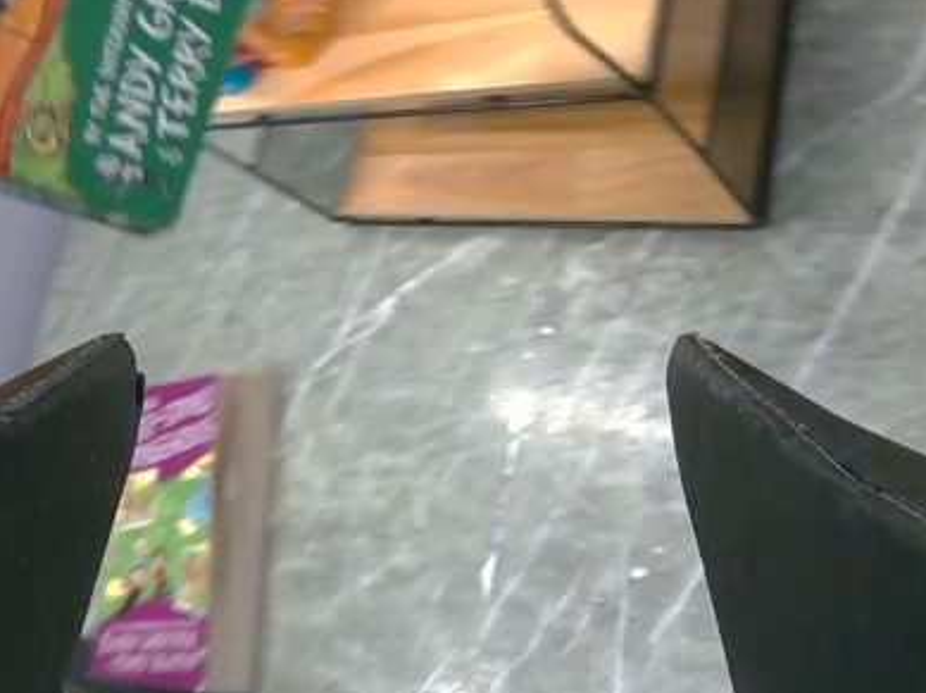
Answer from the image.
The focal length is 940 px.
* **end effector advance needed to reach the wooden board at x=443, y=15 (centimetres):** 28.0
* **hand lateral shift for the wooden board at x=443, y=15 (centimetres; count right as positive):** 0.8
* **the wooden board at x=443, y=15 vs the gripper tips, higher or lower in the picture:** higher
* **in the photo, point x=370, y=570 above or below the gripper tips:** below
